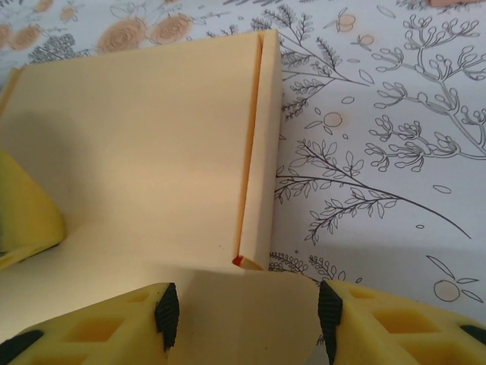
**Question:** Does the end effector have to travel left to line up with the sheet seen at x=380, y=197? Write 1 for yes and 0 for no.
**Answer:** 0

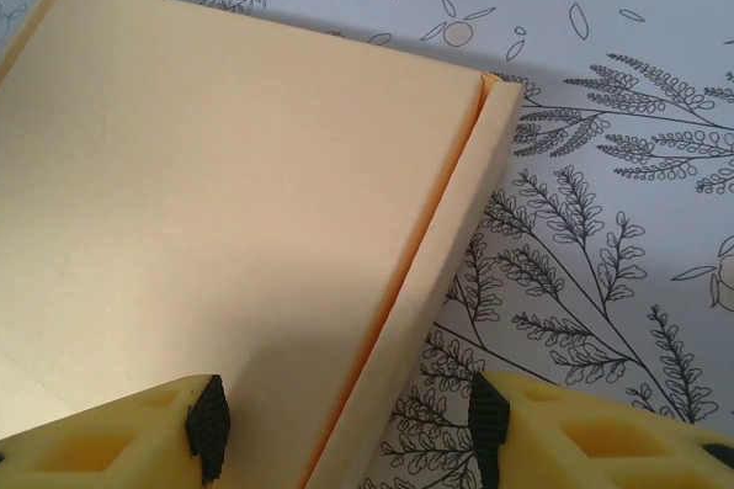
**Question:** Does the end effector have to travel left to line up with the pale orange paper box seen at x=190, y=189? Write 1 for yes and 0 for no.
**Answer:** 1

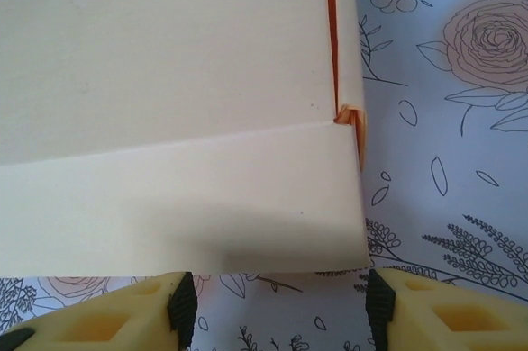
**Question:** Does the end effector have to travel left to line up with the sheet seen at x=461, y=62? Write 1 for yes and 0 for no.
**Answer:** 0

